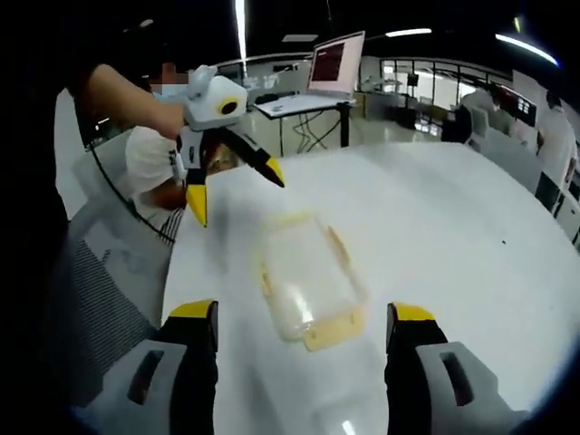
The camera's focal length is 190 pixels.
How far away does pixel [216, 152] sit from the point where this was shot?
A) 728 mm
B) 440 mm
C) 266 mm
C
Work out how far pixel [216, 152] is from pixel [304, 292].
A) 165 mm
B) 489 mm
C) 340 mm
D) 237 mm
D
What's the as-the-crow-flies distance from pixel [221, 274] to pixel [314, 267]?
A) 265 mm
B) 127 mm
B
From where this photo was taken, how far away is pixel [314, 267]?
A) 160 mm
B) 240 mm
C) 107 mm
D) 358 mm
B
depth check: pixel [312, 70] vs pixel [160, 176], which is farther
A) pixel [312, 70]
B) pixel [160, 176]
A
Which is at less depth: pixel [440, 131] or pixel [221, 274]?
A) pixel [440, 131]
B) pixel [221, 274]
B
How far from the camera would you say pixel [304, 292] is?
A) 102 mm
B) 48 mm
C) 450 mm
D) 214 mm
D
How long would a straight line from pixel [160, 176] to pixel [312, 70] be?
A) 727 mm
B) 504 mm
A
